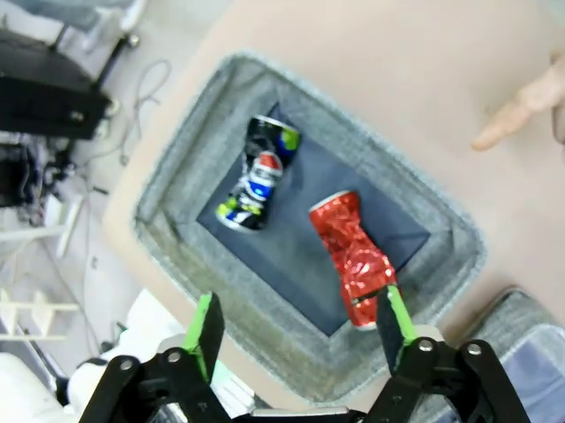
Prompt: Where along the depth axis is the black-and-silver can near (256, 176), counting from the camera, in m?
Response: 0.313

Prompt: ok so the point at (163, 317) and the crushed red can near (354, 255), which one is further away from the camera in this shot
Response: point at (163, 317)

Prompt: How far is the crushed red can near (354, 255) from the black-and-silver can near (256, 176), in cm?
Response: 11.9

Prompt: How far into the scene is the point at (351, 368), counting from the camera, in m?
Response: 0.298

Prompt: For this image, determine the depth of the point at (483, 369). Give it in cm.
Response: 7.9

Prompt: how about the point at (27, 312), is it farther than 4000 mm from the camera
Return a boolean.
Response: False

